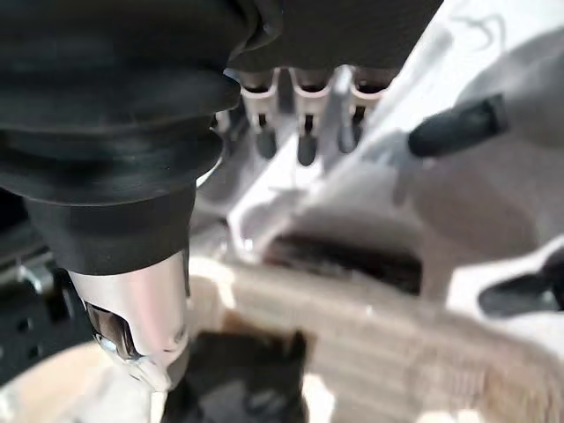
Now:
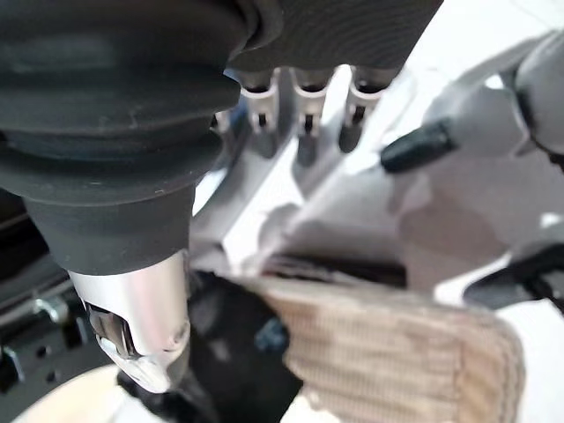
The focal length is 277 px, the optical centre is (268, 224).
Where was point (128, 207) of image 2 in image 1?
on the gripper
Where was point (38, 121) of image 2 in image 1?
on the gripper
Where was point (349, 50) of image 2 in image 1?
on the gripper
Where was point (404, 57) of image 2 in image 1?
on the gripper
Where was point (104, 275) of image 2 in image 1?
on the gripper
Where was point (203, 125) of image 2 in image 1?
on the gripper
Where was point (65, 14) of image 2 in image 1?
on the gripper
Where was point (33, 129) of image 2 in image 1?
on the gripper
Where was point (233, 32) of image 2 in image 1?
on the gripper
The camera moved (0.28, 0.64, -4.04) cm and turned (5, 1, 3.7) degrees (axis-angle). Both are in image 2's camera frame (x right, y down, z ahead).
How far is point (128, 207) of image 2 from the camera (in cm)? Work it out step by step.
Same point in image 1: it moves with the camera, so can't triangulate
Depth by eye ≈ 6.4 cm
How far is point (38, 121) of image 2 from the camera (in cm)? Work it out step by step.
Same point in image 1: it moves with the camera, so can't triangulate
Depth by eye ≈ 4.5 cm
